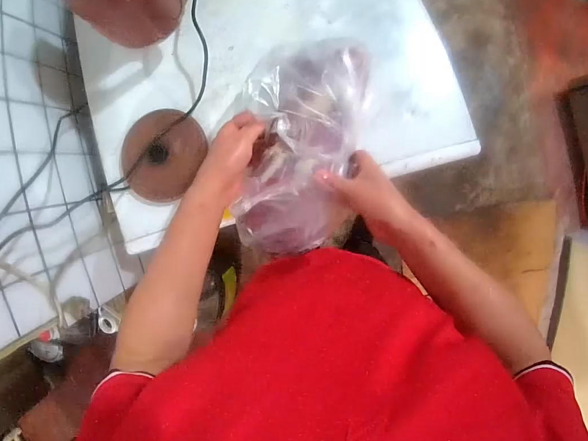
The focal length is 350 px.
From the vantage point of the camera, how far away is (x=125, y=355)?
0.354 m

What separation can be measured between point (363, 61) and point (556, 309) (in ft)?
7.009

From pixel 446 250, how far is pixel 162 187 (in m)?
0.437

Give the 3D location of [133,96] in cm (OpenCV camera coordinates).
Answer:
(-27.9, -22.7, 55.2)

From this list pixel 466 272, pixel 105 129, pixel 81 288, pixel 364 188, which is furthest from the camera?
pixel 105 129

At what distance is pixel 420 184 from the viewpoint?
4.845ft

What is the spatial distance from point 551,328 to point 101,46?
8.610 ft

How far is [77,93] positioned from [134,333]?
0.570 metres

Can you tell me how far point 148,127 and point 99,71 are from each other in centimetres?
17.4

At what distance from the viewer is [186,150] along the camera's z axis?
536 millimetres

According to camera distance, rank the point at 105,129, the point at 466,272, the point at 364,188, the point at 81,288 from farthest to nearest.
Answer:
1. the point at 105,129
2. the point at 81,288
3. the point at 364,188
4. the point at 466,272

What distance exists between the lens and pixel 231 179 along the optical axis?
0.429 m

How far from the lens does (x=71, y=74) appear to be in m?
0.609

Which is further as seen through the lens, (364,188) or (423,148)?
(423,148)

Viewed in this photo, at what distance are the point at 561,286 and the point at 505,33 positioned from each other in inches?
56.06

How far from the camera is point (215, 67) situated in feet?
1.766

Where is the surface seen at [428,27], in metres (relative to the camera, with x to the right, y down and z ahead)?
(0.250, -0.345, 0.528)

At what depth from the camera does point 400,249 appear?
1.379 feet

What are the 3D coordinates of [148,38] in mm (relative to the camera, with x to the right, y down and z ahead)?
(-251, -337, 533)

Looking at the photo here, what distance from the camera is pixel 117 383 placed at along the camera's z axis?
0.952 feet

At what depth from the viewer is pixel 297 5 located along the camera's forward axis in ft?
1.740
